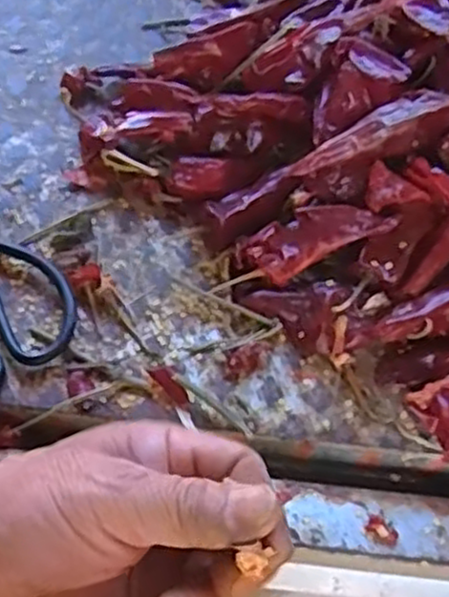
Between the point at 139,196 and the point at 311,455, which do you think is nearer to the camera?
the point at 311,455

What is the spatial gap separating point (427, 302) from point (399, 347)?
0.036 metres

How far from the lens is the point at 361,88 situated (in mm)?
438

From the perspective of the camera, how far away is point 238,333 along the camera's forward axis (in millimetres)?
432

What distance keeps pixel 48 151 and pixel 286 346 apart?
0.682ft

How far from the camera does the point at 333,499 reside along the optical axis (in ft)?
1.324

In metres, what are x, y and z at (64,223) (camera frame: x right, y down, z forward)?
(-0.100, -0.047, 0.457)

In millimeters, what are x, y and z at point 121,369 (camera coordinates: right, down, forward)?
(-57, 39, 406)

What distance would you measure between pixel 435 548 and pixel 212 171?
0.822 feet

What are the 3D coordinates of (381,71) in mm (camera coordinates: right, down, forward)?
(90, -133, 452)

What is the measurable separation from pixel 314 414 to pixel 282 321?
0.184 feet

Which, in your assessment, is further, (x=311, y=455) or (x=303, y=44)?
(x=303, y=44)

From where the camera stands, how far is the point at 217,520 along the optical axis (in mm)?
250

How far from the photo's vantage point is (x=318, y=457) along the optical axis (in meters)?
0.423

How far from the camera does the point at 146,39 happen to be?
0.563 m

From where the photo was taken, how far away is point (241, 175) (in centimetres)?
48.3

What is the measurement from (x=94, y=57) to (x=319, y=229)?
0.776ft

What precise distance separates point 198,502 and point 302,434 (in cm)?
16.2

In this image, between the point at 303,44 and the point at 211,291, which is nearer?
the point at 211,291

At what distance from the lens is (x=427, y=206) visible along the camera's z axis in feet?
1.390

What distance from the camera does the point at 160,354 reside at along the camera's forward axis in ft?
1.378
